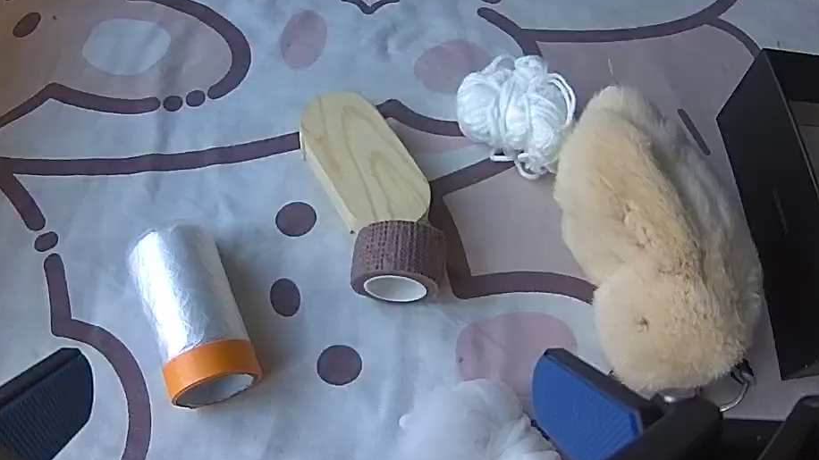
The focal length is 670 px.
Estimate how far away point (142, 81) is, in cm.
40.9
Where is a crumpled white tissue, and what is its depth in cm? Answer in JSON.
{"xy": [478, 432], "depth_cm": 26.2}
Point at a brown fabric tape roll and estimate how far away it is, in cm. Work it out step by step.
Pixel: (398, 263)
Endpoints: (351, 262), (445, 262)
Apparent size = 445 − 351 = 94 px
Real size ≈ 4.3 cm
Depth = focal length × real size / apparent size = 670 × 4.3 / 94 = 30.6 cm
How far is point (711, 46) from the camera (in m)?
0.40
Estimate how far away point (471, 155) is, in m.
0.36
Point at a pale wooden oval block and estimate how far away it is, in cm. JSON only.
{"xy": [364, 169], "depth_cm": 33.9}
